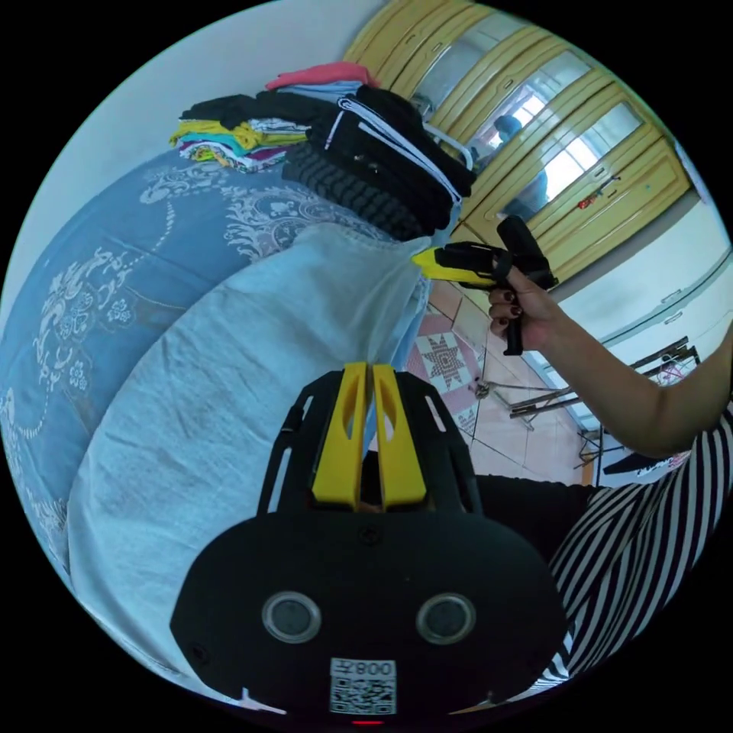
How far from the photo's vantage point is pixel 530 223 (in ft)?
3.080

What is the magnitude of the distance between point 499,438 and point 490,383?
0.423 metres

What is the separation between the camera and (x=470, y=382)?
1.393 metres

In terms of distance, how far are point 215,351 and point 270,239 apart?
0.252 m

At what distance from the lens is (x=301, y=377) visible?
0.902 feet

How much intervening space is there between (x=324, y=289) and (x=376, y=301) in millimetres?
94

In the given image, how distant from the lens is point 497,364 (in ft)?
5.329

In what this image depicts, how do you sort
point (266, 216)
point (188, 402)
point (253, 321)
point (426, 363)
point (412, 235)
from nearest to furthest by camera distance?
point (188, 402)
point (253, 321)
point (266, 216)
point (412, 235)
point (426, 363)

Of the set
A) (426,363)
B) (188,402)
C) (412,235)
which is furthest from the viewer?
(426,363)

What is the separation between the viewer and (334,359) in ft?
0.987

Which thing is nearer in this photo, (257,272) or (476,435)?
(257,272)

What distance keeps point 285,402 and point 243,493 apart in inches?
4.94

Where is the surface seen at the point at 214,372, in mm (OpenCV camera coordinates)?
(-197, 0, 232)

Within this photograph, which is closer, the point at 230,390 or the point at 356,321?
the point at 230,390

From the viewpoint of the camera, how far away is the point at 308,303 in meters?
0.317

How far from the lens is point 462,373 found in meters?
1.381

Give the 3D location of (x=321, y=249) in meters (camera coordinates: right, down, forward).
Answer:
(-0.091, -0.237, 0.365)

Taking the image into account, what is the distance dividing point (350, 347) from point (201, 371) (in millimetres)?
211

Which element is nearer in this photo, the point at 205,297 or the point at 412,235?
the point at 205,297

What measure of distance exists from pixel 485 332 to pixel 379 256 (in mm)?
1612

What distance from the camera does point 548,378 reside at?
1914 millimetres

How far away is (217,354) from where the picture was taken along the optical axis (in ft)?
0.793

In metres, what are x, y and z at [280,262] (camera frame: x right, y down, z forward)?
(-0.154, -0.194, 0.327)
